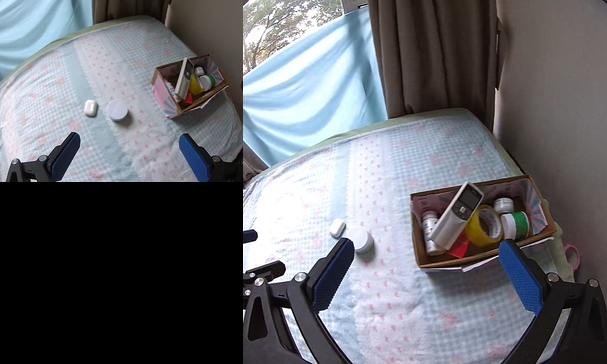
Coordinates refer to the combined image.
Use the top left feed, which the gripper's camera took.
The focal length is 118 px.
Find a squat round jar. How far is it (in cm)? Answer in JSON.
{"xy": [117, 110], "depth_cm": 38.5}
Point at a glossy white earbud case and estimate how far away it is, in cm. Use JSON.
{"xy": [90, 108], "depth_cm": 40.4}
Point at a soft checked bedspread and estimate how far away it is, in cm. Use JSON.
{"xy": [111, 165], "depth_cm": 34.8}
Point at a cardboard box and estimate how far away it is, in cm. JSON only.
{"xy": [170, 109], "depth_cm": 38.8}
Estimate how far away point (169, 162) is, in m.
0.35
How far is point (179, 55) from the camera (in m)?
0.55
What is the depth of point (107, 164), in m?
0.35
